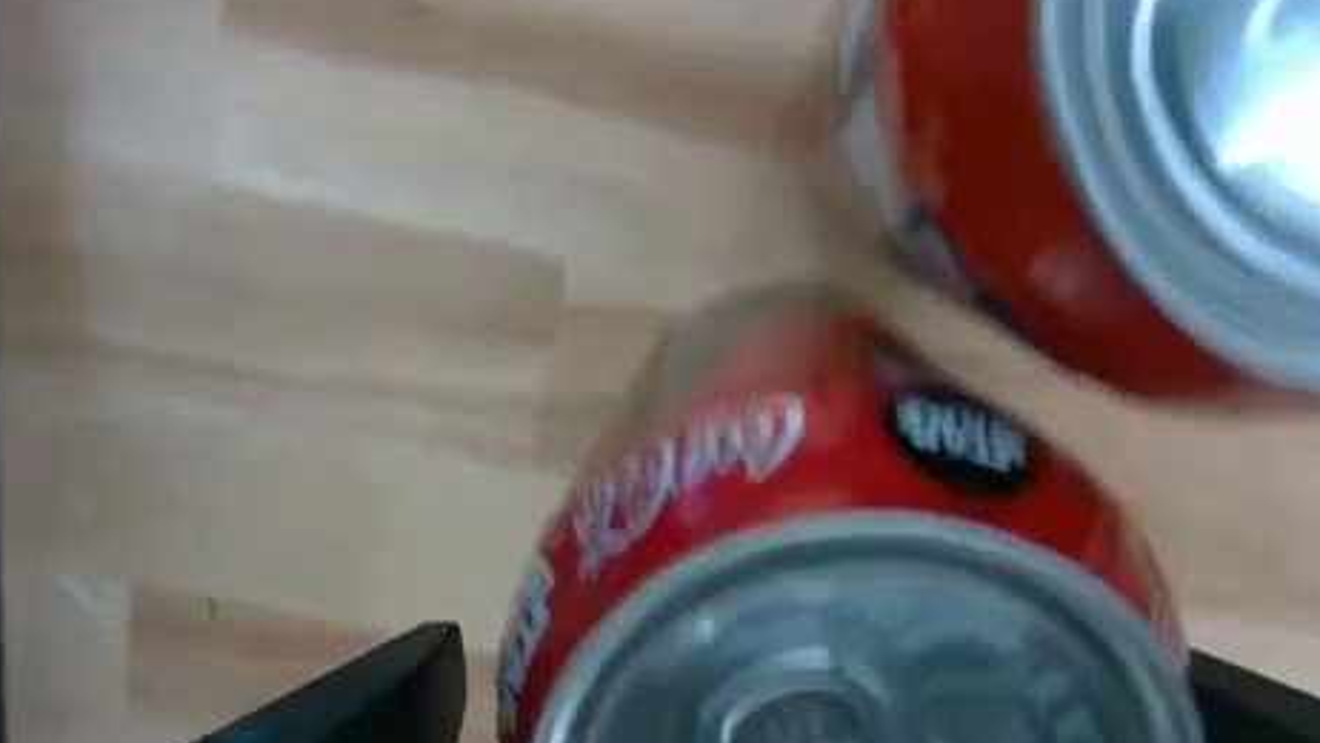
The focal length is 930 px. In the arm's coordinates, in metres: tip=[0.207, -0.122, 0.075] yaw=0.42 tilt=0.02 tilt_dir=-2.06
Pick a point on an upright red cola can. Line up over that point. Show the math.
Upright red cola can: pixel (850, 698)
Spot straight below the gripper: (784, 664)
Error right in the picture ~ 0.002 m
Error up in the picture ~ 0.015 m (measured in the arm's xy plane; from this camera angle, the point appears below the landing spot)
Picture right, in the arm's axes = (cos(yaw), sin(yaw)) = (cos(0.42), sin(0.42)) = (0.913, 0.408)
Picture up, in the arm's axes = (-sin(yaw), cos(yaw)) = (-0.408, 0.913)
Move = error right * picture right + error up * picture up = 0.002 * (0.913, 0.408) + 0.015 * (-0.408, 0.913) = (-0.004, 0.015) m
Target = tip + move = (0.207, -0.122) + (-0.004, 0.015) = (0.203, -0.107) m
Length of the move = sqrt((-0.004)**2 + 0.015**2) = 0.016 m
Already lined up (within 0.02 m)? 0.016 < 0.02, so yes
